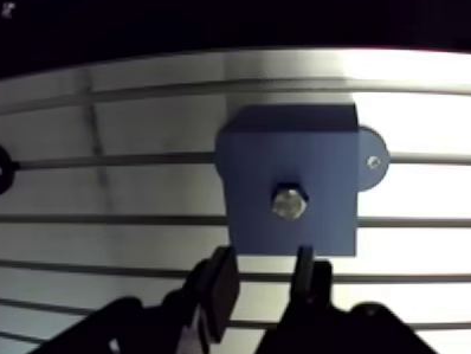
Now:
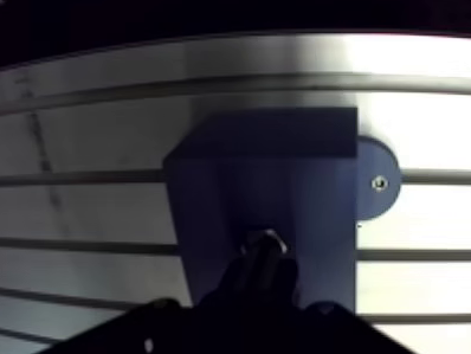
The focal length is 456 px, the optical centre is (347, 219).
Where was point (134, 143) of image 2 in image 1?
[178, 131]
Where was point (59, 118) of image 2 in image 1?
[114, 110]
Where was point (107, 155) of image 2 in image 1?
[153, 141]
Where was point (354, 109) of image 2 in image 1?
[353, 105]
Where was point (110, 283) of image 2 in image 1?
[145, 252]
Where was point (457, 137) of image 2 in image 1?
[431, 127]
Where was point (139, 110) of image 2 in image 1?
[183, 104]
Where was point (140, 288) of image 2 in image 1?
[172, 255]
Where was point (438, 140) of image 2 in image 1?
[416, 129]
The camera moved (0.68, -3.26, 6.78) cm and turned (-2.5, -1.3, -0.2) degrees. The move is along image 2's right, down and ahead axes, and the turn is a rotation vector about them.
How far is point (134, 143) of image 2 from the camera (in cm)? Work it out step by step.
In image 1: (178, 131)
Lens distortion: too large to triangulate
Depth ≈ 23.1 cm
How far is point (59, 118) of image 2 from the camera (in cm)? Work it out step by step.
In image 1: (114, 110)
Lens distortion: too large to triangulate
Depth ≈ 22.2 cm
